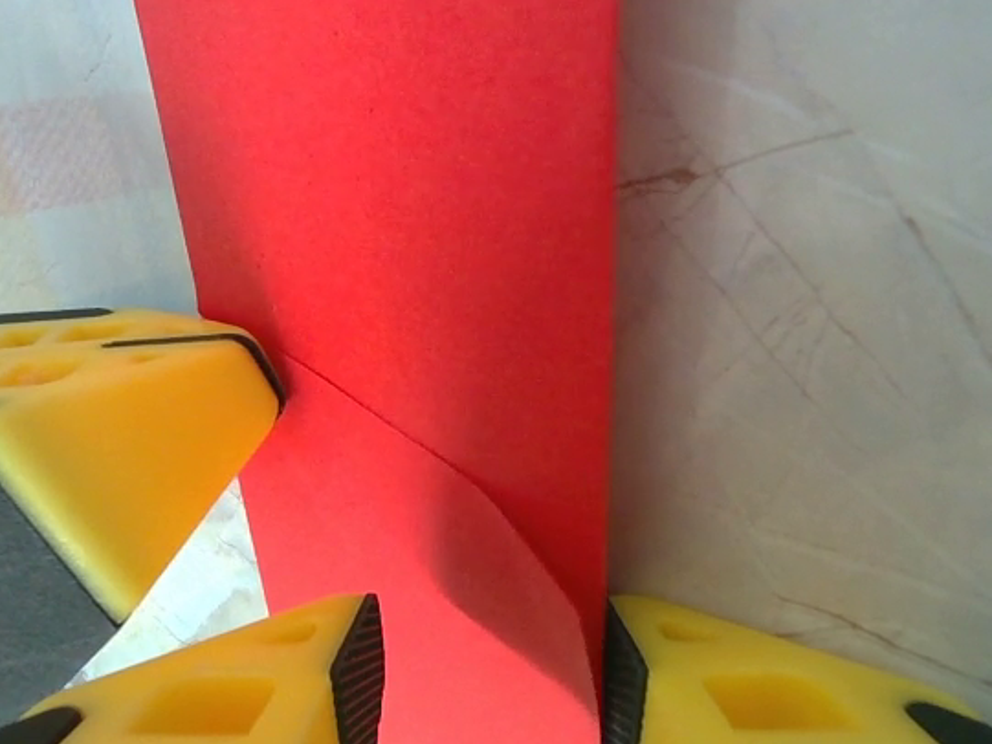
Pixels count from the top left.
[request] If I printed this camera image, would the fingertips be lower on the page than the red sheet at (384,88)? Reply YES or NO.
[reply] YES
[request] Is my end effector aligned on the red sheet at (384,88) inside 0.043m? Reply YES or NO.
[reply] NO
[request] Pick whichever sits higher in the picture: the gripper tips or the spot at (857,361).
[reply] the spot at (857,361)
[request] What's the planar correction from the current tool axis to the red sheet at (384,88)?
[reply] left: 0.012m, up: 0.064m
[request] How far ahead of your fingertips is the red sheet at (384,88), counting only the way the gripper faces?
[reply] 0.020m
